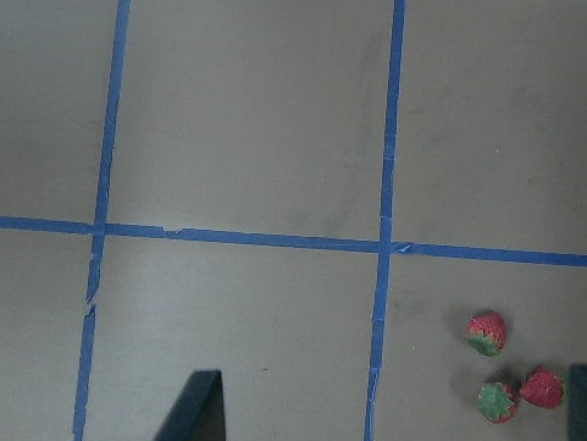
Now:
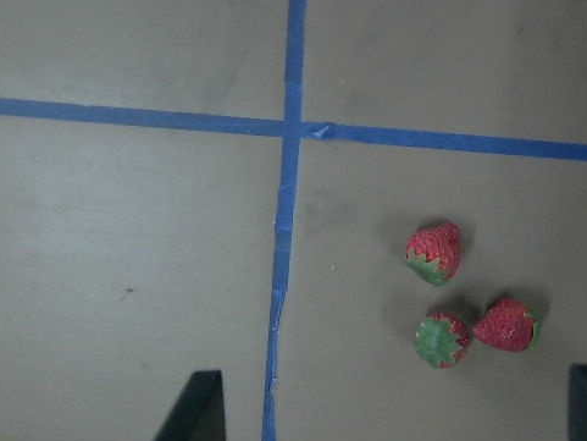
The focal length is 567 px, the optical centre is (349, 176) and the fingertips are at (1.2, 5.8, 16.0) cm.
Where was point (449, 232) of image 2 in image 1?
[497, 317]
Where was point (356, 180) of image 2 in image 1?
[429, 282]
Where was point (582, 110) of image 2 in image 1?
[576, 232]
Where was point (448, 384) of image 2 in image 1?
[504, 436]
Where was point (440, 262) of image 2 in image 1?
[493, 335]
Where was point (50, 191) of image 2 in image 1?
[216, 294]
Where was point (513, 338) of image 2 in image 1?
[549, 394]
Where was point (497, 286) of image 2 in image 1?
[532, 360]
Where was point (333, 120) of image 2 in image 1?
[412, 240]
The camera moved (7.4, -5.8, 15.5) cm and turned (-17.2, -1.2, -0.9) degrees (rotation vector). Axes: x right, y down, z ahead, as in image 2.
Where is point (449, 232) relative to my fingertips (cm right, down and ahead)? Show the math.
Same point in image 1: (497, 317)
Lens distortion: small
Corrected for the turn = (497, 317) rotated by (17.2, 1.2, 0.9) degrees = (505, 147)
Parallax in y = 147 − 232 = -85 px
Pixels from centre = 147 − 176 = -29 px
Depth = (focal length × move down − pixels from centre × move ahead) / parallax = (567 × (-5.8) − (-29) × 15.5) / (-85) = (-3288.6 − (-449.5)) / (-85) = -2839.1 / (-85) = 33.4 cm
Right of the camera = (x − centre x) × depth / focal length = (449 − 349) × 33.4 / 567 = 5.9 cm
Down from the camera = (y − centre y) × depth / focal length = (232 − 176) × 33.4 / 567 = 3.3 cm
Offset = (right, down, depth) − fingertips = (5.9, 3.3, 33.4) − (1.2, 5.8, 16.0) = (4.7, -2.5, 17.4) cm
Is that point where the fingertips would close? no
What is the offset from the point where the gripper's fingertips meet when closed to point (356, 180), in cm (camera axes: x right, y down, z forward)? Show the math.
Same point in image 1: (429, 282)
Lens distortion: small
Corrected for the turn = (429, 282) rotated by (17.2, 1.2, 0.9) degrees = (440, 112)
Parallax in x = 440 − 356 = 84 px
Pixels from centre = 440 − 349 = 91 px
Depth = (focal length × move right − pixels from centre × move ahead) / parallax = (567 × 7.4 − 91 × 15.5) / 84 = (4195.8 − 1410.5) / 84 = 2785.3 / 84 = 33.2 cm
Right of the camera = (x − centre x) × depth / focal length = (356 − 349) × 33.2 / 567 = 0.4 cm
Down from the camera = (y − centre y) × depth / focal length = (180 − 176) × 33.2 / 567 = 0.2 cm
Offset = (right, down, depth) − fingertips = (0.4, 0.2, 33.2) − (1.2, 5.8, 16.0) = (-0.8, -5.6, 17.2) cm
Is that point where the fingertips would close? no
